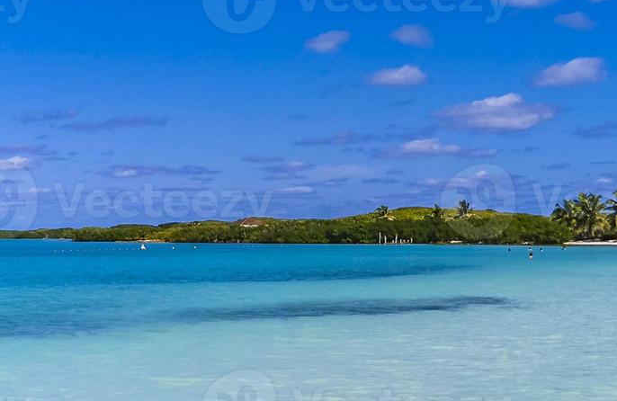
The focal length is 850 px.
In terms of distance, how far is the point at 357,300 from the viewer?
129ft

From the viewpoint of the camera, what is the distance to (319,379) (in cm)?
1702

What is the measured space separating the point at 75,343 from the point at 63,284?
112ft

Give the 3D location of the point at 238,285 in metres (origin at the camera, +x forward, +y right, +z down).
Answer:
(53.17, -4.35, 5.36)

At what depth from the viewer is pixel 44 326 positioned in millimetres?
29024

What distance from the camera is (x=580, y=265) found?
77.8 meters

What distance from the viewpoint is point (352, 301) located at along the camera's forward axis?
128ft

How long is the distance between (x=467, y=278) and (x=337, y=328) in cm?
3410

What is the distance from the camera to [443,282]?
177 ft

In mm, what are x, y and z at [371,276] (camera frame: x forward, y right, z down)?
(63850, 4774, 5765)

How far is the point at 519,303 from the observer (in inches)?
1423

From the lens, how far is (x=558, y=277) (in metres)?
57.8

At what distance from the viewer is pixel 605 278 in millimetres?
55087

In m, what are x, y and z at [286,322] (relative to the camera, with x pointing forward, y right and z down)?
(29.75, -0.77, 4.30)
